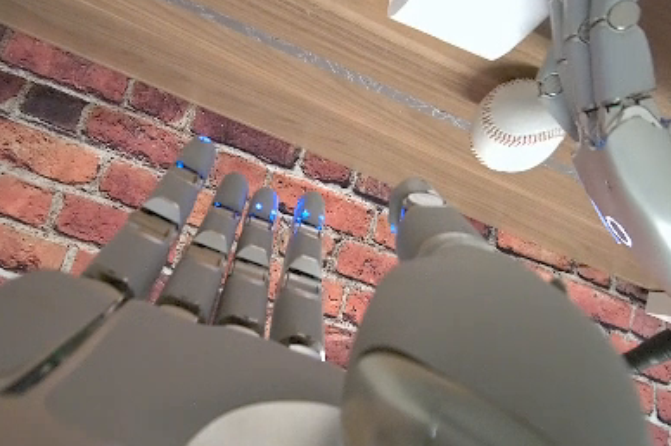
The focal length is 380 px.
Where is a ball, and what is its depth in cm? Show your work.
Location: (521, 127)
Edge pixels: (491, 91), (532, 167)
Size in pixels = √((532 - 491)² + (167 - 91)²) = 86 px
True size ≈ 6.9 cm
Depth = focal length · true size / size in pixels = 380 · 6.9 / 86 = 30.5 cm
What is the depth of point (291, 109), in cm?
53.3
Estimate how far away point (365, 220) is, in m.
0.678
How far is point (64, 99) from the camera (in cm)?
58.9
